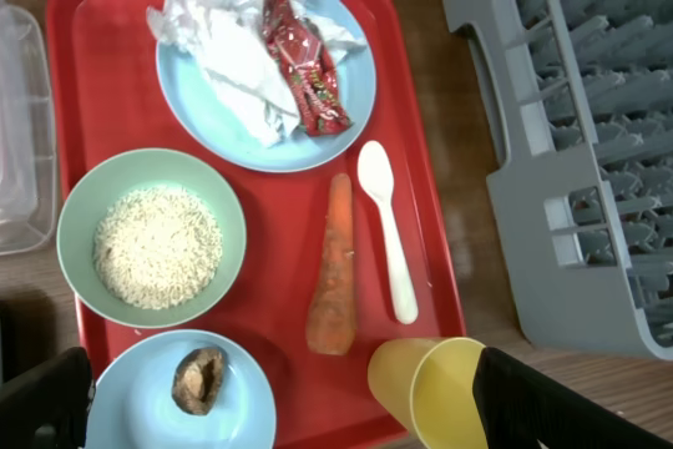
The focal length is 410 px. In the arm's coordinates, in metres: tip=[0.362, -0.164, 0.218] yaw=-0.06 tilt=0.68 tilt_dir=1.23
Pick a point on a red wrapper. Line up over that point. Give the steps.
Red wrapper: at (293, 41)
Going straight down, the gripper lands at: (219, 322)
Gap right in the picture ≈ 0.049 m
Gap up in the picture ≈ 0.228 m
Picture right, in the arm's axes = (cos(yaw), sin(yaw)) = (cos(-0.06), sin(-0.06)) = (0.998, -0.060)
Picture up, in the arm's axes = (-sin(yaw), cos(yaw)) = (0.060, 0.998)
Move = gap right × picture right + gap up × picture up = 0.049 × (0.998, -0.060) + 0.228 × (0.060, 0.998) = (0.063, 0.225) m
Target = tip + move = (0.362, -0.164) + (0.063, 0.225) = (0.425, 0.061) m
Length of the move = √(0.063² + 0.225²) = 0.234 m
Lined up already (within 0.02 m)? 0.234 ≥ 0.02, so no
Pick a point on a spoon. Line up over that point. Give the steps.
Spoon: at (377, 180)
Going straight down, the gripper lands at: (219, 322)
Gap right in the picture ≈ 0.130 m
Gap up in the picture ≈ 0.121 m
Picture right, in the arm's axes = (cos(yaw), sin(yaw)) = (cos(-0.06), sin(-0.06)) = (0.998, -0.060)
Picture up, in the arm's axes = (-sin(yaw), cos(yaw)) = (0.060, 0.998)
Move = gap right × picture right + gap up × picture up = 0.130 × (0.998, -0.060) + 0.121 × (0.060, 0.998) = (0.137, 0.113) m
Target = tip + move = (0.362, -0.164) + (0.137, 0.113) = (0.499, -0.051) m
Length of the move = √(0.137² + 0.113²) = 0.178 m
Lined up already (within 0.02 m)? 0.178 ≥ 0.02, so no
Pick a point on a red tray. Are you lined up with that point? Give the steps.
Red tray: at (116, 119)
Going straight down, the gripper lands at: (219, 322)
Gap right in the picture ≈ -0.088 m
Gap up in the picture ≈ 0.156 m
Picture right, in the arm's axes = (cos(yaw), sin(yaw)) = (cos(-0.06), sin(-0.06)) = (0.998, -0.060)
Picture up, in the arm's axes = (-sin(yaw), cos(yaw)) = (0.060, 0.998)
Move = gap right × picture right + gap up × picture up = -0.088 × (0.998, -0.060) + 0.156 × (0.060, 0.998) = (-0.078, 0.161) m
Target = tip + move = (0.362, -0.164) + (-0.078, 0.161) = (0.284, -0.003) m
Length of the move = √((-0.078)² + 0.161²) = 0.179 m
Lined up (within 0.02 m)? 0.179 ≥ 0.02, so no
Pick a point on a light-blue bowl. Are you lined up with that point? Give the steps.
Light-blue bowl: at (304, 151)
Going straight down, the gripper lands at: (219, 322)
Gap right in the picture ≈ 0.066 m
Gap up in the picture ≈ 0.142 m
Picture right, in the arm's axes = (cos(yaw), sin(yaw)) = (cos(-0.06), sin(-0.06)) = (0.998, -0.060)
Picture up, in the arm's axes = (-sin(yaw), cos(yaw)) = (0.060, 0.998)
Move = gap right × picture right + gap up × picture up = 0.066 × (0.998, -0.060) + 0.142 × (0.060, 0.998) = (0.074, 0.138) m
Target = tip + move = (0.362, -0.164) + (0.074, 0.138) = (0.436, -0.026) m
Length of the move = √(0.074² + 0.138²) = 0.157 m
Lined up (within 0.02 m)? 0.157 ≥ 0.02, so no
